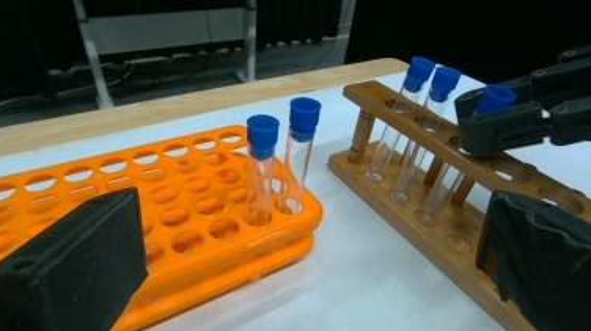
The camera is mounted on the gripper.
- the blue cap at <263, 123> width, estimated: 1.5cm
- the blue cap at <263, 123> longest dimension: 2.2cm
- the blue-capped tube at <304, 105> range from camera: 18.0cm
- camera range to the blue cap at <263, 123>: 17.3cm
